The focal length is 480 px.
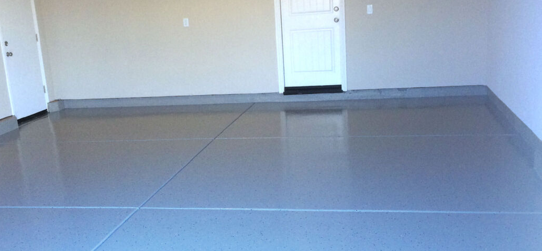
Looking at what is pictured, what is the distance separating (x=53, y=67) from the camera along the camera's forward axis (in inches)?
261

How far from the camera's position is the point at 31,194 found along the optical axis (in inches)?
116

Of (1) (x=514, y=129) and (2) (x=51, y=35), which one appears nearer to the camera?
(1) (x=514, y=129)

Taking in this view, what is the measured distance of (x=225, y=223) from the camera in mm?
2327

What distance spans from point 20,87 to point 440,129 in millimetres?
4740

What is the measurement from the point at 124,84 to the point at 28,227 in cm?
444

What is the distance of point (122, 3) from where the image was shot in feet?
20.9

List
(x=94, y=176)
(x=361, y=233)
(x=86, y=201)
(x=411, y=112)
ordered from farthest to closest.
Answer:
(x=411, y=112)
(x=94, y=176)
(x=86, y=201)
(x=361, y=233)

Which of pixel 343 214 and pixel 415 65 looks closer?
pixel 343 214

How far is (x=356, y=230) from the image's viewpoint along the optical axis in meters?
2.19

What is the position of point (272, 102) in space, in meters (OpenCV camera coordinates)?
(0.02, -0.30, 6.32)

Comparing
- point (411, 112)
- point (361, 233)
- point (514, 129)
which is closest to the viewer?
point (361, 233)

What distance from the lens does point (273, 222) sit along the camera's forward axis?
2.31 metres

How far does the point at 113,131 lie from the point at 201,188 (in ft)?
7.70

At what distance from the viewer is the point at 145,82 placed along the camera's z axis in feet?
21.6

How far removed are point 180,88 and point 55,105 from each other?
5.71 ft

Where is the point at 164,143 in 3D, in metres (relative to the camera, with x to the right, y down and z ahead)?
(-0.93, 0.15, 4.21)

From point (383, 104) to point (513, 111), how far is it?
5.48 ft

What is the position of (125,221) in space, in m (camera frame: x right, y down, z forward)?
(-0.73, 0.48, 2.41)

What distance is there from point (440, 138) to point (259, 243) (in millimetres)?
2262

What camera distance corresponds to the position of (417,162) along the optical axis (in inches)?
127

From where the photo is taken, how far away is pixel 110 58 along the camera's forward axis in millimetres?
6559

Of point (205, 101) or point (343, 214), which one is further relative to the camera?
point (205, 101)
